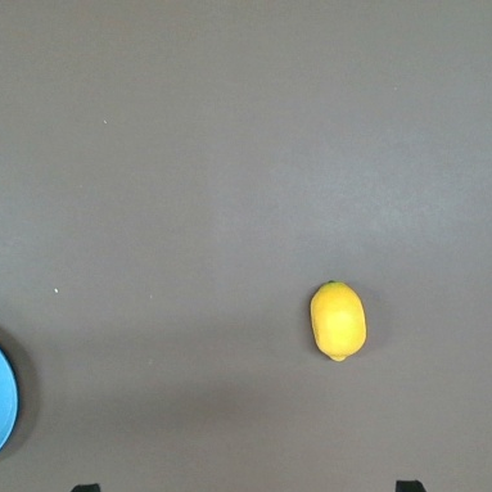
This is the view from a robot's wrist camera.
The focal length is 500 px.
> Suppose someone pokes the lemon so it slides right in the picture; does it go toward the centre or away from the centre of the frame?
Away from the centre
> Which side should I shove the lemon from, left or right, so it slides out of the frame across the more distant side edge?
Right
